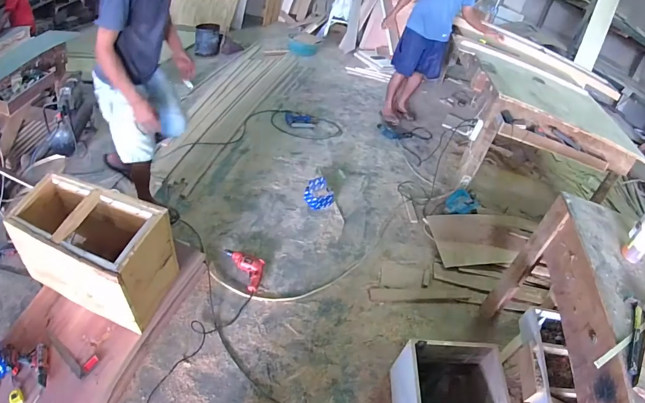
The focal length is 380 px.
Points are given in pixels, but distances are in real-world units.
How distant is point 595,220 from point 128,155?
1.97 m

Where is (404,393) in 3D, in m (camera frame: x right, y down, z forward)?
(0.271, 0.680, 1.185)

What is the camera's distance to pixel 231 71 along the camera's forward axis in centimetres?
380.6

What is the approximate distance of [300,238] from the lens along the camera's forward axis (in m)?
1.95

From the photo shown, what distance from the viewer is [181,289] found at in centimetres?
158.4

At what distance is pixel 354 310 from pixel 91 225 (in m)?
1.41

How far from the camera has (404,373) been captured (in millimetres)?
1244

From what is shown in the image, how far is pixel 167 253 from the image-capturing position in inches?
55.56

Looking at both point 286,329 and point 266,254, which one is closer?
point 286,329

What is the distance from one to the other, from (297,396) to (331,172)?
58.01 inches

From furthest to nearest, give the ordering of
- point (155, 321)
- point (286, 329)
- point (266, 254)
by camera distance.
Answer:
point (266, 254) → point (286, 329) → point (155, 321)

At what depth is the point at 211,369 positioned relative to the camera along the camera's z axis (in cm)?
137.1

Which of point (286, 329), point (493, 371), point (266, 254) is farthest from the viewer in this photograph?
point (266, 254)

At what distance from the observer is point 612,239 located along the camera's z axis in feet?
3.55

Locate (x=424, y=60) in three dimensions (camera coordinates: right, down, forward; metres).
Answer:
(0.778, -1.157, 2.808)

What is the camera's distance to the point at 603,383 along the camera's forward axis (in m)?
0.76

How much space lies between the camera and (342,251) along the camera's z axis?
193.2 cm

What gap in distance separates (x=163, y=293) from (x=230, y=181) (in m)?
0.94

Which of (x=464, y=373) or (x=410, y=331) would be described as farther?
(x=410, y=331)

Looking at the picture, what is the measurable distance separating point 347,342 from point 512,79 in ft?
6.04

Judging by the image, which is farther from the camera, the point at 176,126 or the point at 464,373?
the point at 176,126

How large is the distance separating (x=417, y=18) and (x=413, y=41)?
0.651 feet

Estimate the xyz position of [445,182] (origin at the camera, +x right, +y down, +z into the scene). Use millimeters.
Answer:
(846, -137, 2515)
